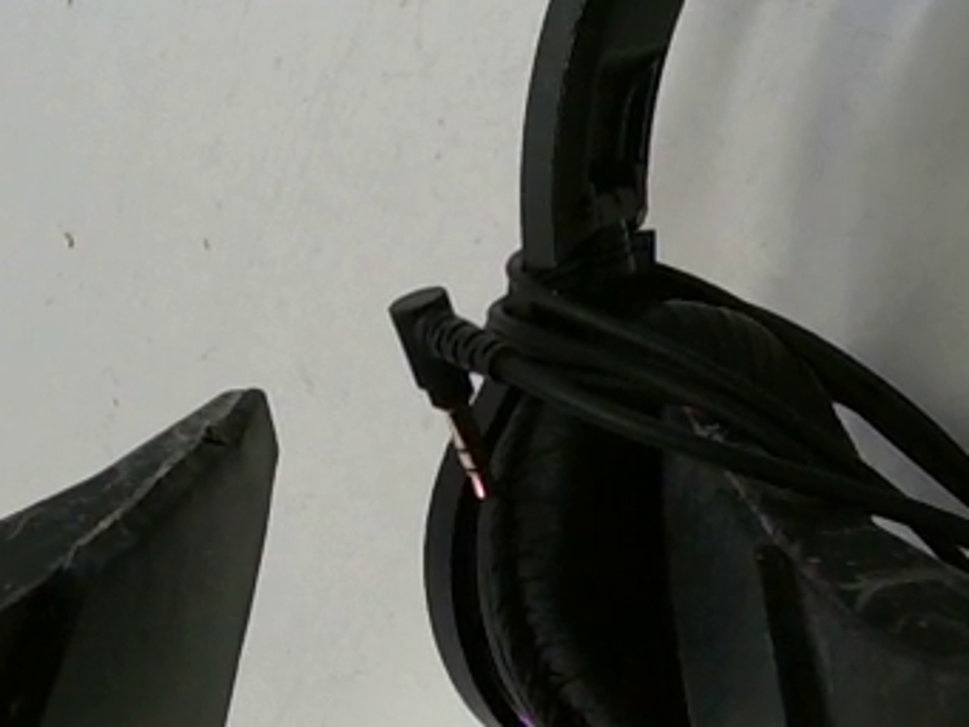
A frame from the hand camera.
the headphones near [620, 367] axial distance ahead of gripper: 7 millimetres
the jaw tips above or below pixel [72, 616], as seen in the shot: above
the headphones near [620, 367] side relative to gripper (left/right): right
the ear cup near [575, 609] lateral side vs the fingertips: right
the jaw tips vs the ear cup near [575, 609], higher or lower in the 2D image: higher
